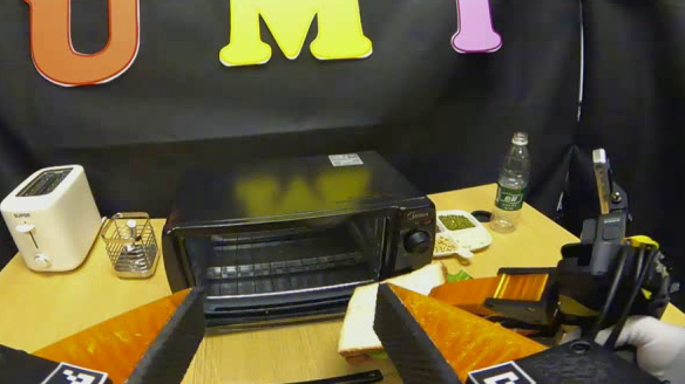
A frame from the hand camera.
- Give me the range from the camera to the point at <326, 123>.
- About 79 cm.
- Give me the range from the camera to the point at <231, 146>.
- About 75 cm.
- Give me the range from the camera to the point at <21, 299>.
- About 41 cm.
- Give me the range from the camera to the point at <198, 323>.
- About 14 cm.
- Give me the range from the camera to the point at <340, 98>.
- About 78 cm.
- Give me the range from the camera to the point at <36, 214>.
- About 43 cm.
